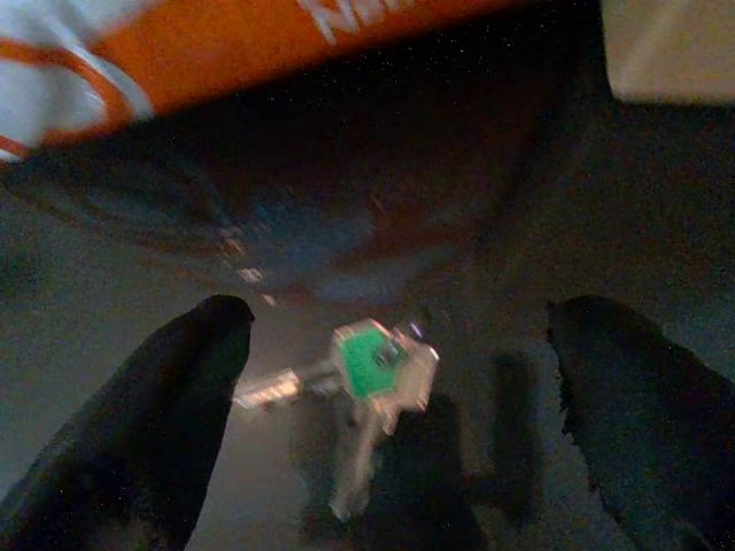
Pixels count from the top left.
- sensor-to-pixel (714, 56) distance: 119 mm.
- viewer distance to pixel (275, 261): 149 mm.
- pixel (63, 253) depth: 157 mm.
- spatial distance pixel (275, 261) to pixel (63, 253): 74 mm.
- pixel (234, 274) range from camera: 150 mm.
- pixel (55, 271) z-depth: 155 mm.
